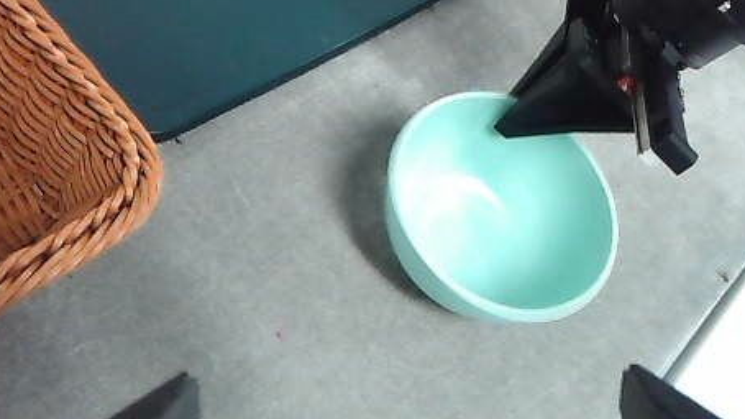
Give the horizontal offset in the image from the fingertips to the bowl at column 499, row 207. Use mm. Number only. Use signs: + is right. +48
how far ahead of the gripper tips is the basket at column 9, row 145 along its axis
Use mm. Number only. 211
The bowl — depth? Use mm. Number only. 424
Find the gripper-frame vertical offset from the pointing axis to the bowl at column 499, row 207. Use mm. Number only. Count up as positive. -75
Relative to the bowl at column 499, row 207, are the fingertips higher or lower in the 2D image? lower
